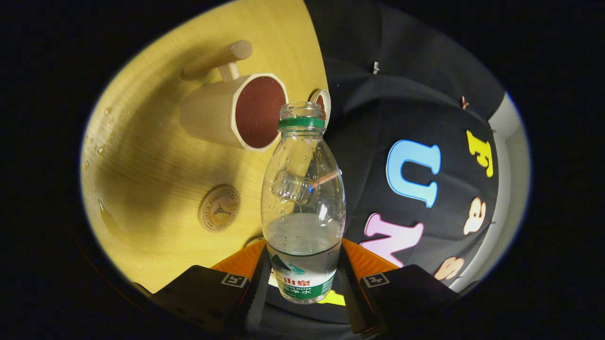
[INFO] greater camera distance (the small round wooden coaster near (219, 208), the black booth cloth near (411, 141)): the black booth cloth
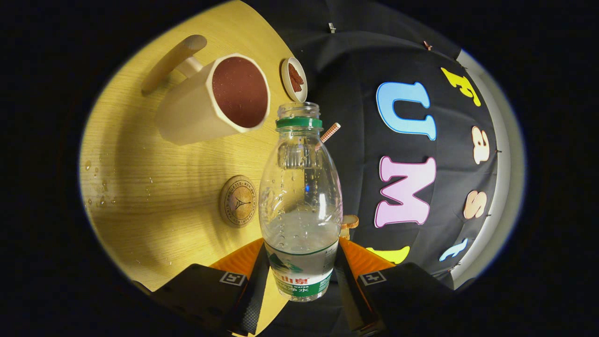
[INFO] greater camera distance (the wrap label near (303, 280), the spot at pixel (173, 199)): the spot at pixel (173, 199)
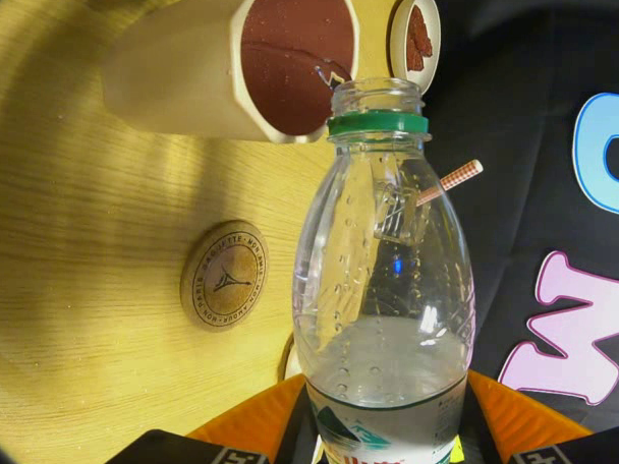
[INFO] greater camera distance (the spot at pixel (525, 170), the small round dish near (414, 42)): the spot at pixel (525, 170)
